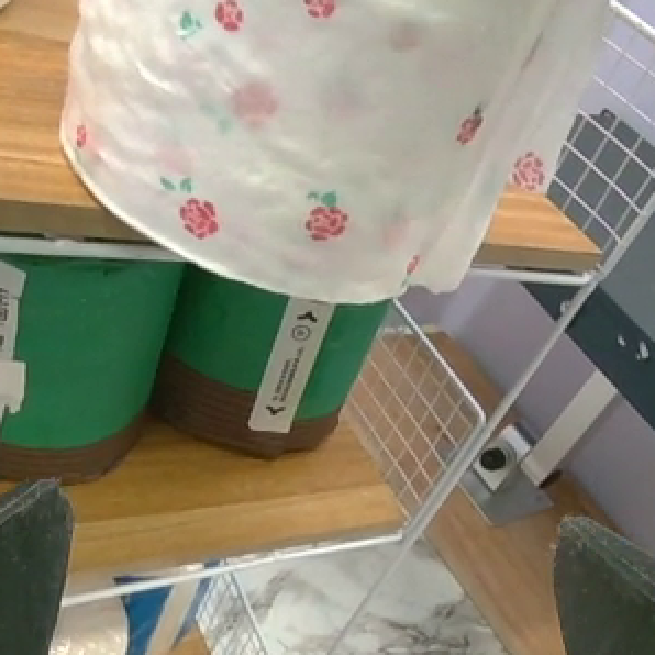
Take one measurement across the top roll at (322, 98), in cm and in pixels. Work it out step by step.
Physical size ≈ 12.3 cm
Edge pixels: (67, 98), (579, 98)
Size in the image = 579 - 67 = 512 px
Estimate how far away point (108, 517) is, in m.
0.352
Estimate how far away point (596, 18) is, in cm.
20.1
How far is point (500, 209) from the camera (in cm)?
30.9
